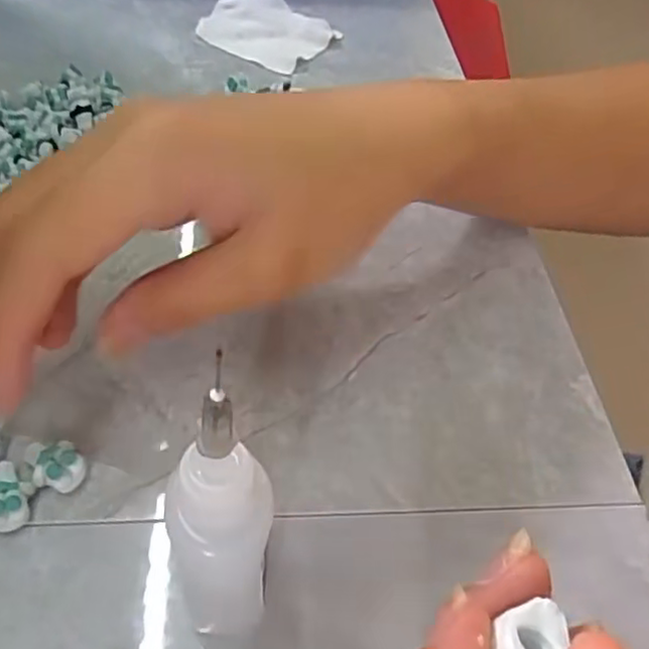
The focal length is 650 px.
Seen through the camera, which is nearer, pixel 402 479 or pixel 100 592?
pixel 100 592

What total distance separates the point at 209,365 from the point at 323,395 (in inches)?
1.54

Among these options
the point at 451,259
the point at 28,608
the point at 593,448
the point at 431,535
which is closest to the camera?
the point at 28,608

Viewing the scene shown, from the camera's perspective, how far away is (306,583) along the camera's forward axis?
7.07 inches

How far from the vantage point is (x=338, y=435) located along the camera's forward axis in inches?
8.16

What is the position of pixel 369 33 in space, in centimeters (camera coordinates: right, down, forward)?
(2.5, -16.5, 35.8)

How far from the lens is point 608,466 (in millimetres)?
209

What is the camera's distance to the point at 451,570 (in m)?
0.186

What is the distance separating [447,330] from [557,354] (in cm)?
3.8

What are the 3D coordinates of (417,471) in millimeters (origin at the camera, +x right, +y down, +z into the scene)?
(27, 43, 202)

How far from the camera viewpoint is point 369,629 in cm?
17.5

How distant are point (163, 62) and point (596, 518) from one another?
281mm

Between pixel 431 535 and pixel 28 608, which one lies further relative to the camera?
pixel 431 535

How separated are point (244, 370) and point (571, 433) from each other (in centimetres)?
10.5

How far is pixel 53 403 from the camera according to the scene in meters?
0.204

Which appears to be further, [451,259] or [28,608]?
[451,259]

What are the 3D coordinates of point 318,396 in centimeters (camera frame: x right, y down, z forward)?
(-0.2, 2.3, 21.4)

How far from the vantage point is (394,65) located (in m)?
0.343

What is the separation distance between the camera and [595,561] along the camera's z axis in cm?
19.2

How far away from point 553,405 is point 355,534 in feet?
0.260

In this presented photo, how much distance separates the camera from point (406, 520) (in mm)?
193

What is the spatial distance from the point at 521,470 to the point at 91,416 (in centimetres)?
13.2

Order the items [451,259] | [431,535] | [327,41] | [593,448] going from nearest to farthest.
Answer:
[431,535] < [593,448] < [451,259] < [327,41]
